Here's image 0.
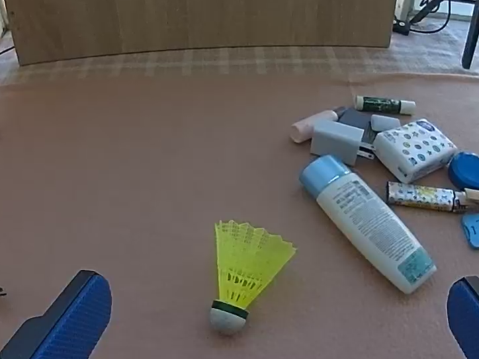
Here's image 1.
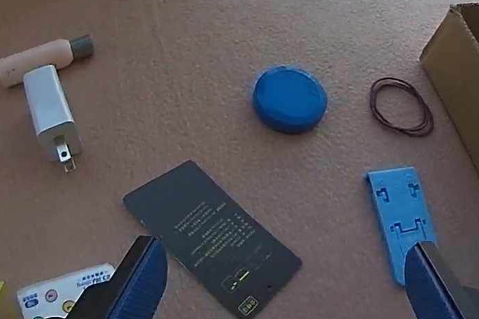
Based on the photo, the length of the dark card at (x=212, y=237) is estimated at 0.097 metres.
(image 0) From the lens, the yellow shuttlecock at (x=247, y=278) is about 0.282 metres away.
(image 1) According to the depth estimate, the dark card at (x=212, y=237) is 0.231 metres from the camera.
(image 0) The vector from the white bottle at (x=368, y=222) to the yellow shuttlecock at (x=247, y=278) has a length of 0.110 metres.
